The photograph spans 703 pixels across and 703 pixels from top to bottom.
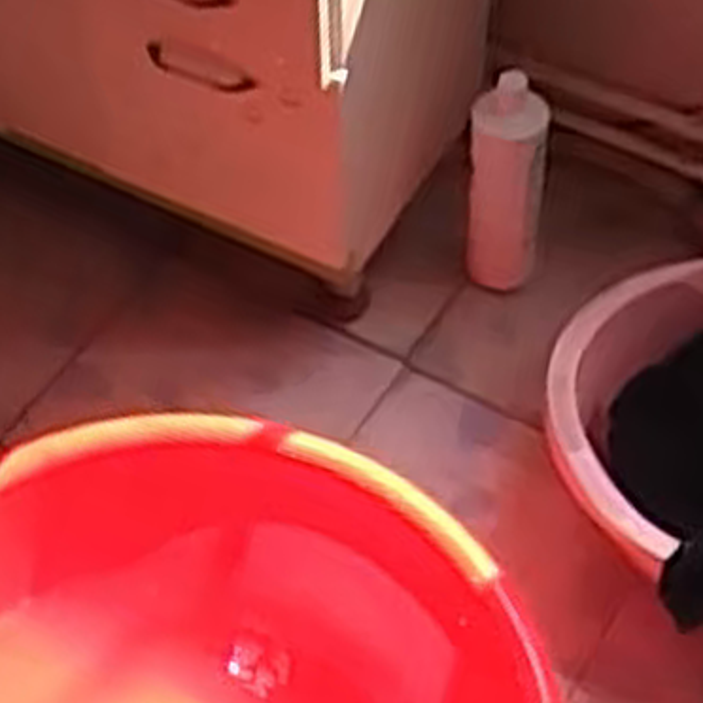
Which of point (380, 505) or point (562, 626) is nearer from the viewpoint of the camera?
point (380, 505)

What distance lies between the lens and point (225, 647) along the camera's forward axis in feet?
4.484

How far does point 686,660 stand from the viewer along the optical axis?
1.406 meters

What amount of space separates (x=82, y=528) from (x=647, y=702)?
528 millimetres

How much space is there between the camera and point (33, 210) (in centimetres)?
171.2

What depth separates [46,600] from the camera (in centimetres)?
140.7

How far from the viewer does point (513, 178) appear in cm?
155.6

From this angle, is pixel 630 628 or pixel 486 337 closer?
pixel 630 628

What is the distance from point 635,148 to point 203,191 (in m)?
0.509

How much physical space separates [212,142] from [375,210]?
25.3 cm

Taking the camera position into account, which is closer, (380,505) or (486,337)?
(380,505)

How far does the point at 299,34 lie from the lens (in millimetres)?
1259

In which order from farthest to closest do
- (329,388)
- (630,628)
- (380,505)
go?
1. (329,388)
2. (630,628)
3. (380,505)

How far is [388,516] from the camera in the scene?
1256 mm

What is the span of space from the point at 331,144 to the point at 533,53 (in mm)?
424

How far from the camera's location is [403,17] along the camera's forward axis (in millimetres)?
1526

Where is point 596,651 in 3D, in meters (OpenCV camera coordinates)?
(0.220, 0.269, 1.439)

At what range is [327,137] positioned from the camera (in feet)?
4.392

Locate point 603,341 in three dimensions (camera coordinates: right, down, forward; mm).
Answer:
(235, -11, 1456)

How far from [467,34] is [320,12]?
41.0 centimetres

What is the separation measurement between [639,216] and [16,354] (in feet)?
2.329

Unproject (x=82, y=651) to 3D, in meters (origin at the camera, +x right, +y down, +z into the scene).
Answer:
(-0.242, 0.267, 1.381)

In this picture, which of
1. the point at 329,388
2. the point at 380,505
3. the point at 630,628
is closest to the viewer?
the point at 380,505
